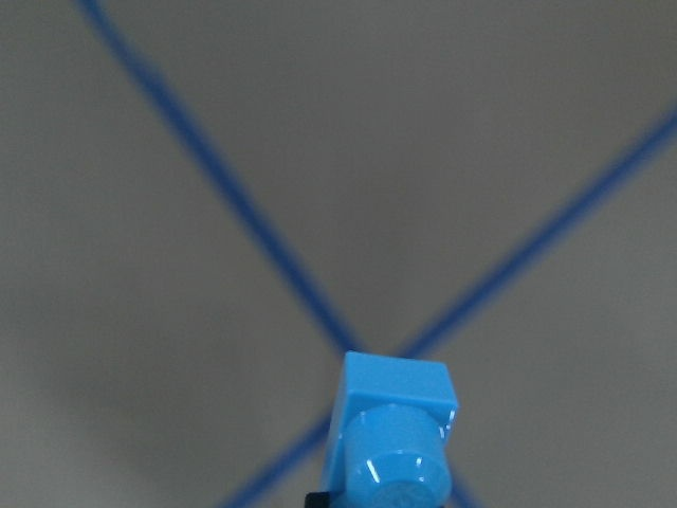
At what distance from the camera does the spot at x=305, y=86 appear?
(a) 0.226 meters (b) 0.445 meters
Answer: a
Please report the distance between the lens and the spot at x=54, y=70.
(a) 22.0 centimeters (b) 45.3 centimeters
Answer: a
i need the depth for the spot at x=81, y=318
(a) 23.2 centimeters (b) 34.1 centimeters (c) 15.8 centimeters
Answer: a
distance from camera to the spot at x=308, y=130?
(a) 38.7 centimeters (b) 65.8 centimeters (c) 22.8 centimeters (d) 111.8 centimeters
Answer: c
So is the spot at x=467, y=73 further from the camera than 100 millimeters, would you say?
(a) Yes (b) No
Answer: a
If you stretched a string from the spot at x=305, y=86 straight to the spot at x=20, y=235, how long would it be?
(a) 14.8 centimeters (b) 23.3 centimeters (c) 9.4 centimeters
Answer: a
